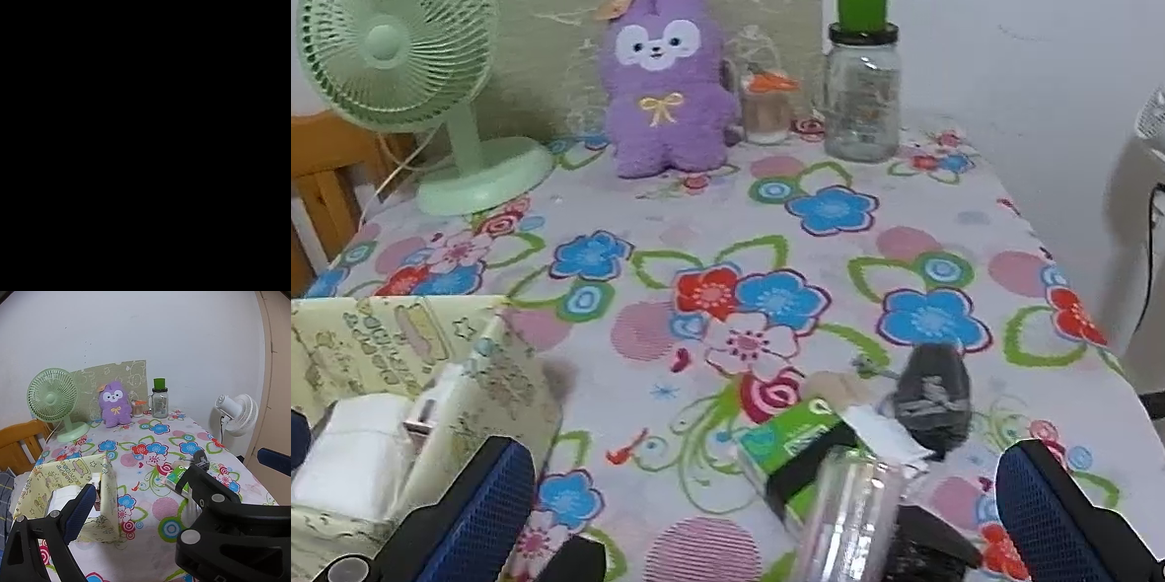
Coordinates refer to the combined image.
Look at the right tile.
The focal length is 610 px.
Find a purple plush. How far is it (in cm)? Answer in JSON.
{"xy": [666, 86], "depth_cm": 60.3}
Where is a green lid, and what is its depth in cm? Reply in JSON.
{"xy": [862, 6], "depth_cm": 54.9}
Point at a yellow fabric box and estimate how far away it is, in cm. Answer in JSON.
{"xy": [478, 391], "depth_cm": 26.1}
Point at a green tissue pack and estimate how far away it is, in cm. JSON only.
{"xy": [794, 436], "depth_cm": 30.1}
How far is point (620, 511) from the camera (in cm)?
30.6
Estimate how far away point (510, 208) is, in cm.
60.4
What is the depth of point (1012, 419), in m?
0.340
